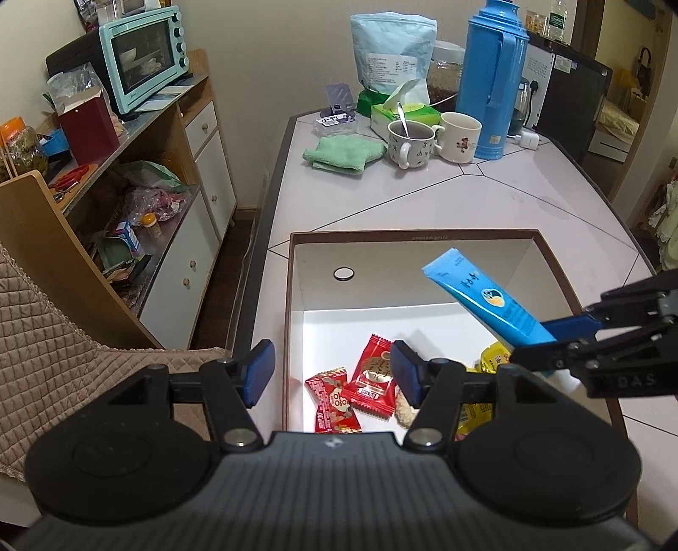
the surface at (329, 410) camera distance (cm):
26
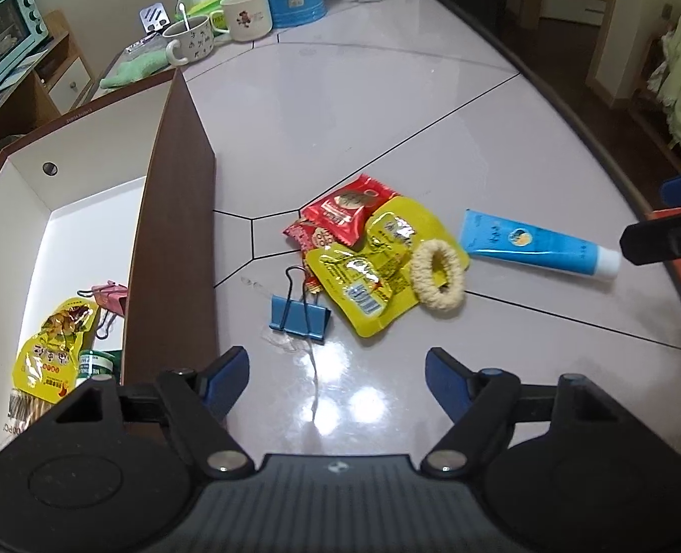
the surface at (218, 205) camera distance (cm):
35
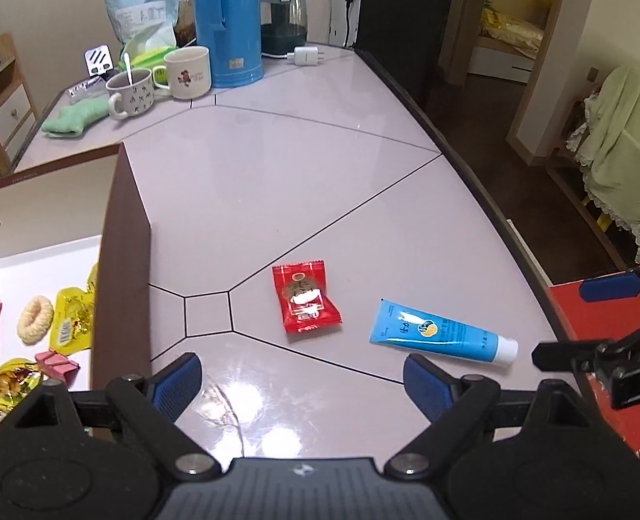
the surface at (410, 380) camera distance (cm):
13
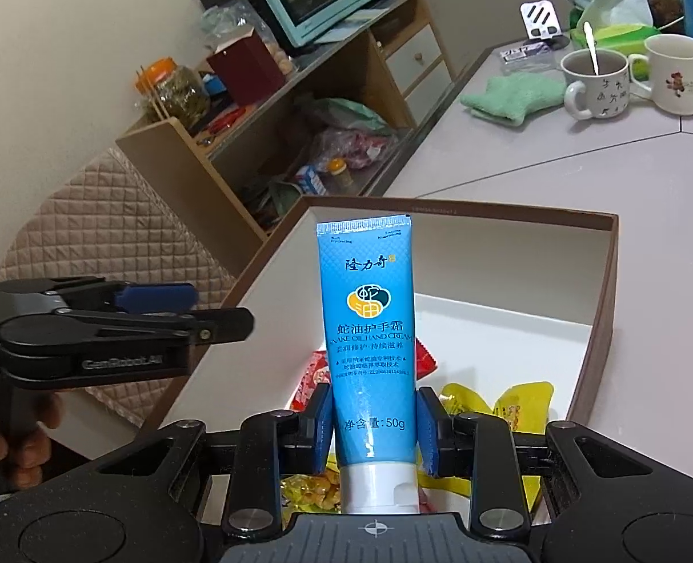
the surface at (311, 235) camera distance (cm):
36
